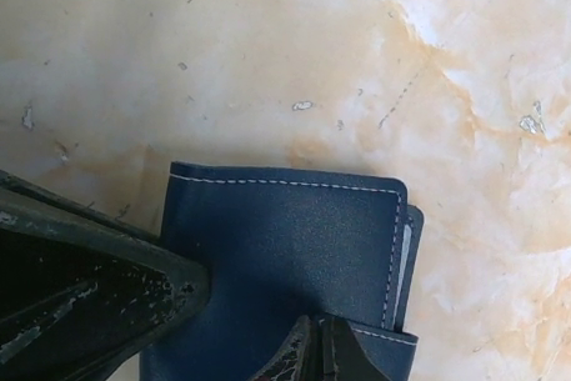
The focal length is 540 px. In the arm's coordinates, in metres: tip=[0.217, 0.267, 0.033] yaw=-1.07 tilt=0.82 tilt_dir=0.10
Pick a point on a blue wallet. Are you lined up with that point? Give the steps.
Blue wallet: at (302, 236)
Going straight down, the gripper lands at: (297, 309)
Gap right in the picture ~ -0.005 m
Gap up in the picture ~ 0.024 m
Picture right, in the arm's axes = (cos(yaw), sin(yaw)) = (cos(-1.07), sin(-1.07)) = (0.480, -0.877)
Picture up, in the arm's axes = (-sin(yaw), cos(yaw)) = (0.877, 0.480)
Move = gap right * picture right + gap up * picture up = -0.005 * (0.480, -0.877) + 0.024 * (0.877, 0.480) = (0.019, 0.016) m
New position = tip + move = (0.217, 0.267) + (0.019, 0.016) = (0.236, 0.283) m
Distance to move = sqrt(0.019**2 + 0.016**2) = 0.025 m
Lined up (within 0.02 m)? 0.025 >= 0.02, so no
